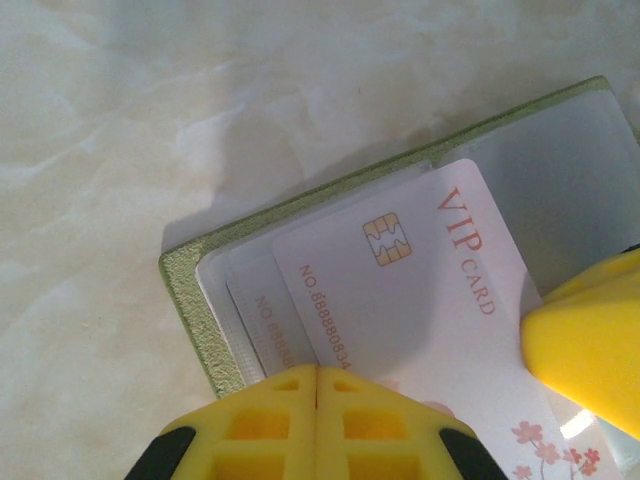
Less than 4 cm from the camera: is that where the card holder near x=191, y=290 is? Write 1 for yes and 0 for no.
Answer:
0
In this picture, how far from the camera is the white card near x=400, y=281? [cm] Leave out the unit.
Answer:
9.5
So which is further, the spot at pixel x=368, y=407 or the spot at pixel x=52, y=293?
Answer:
spot at pixel x=52, y=293
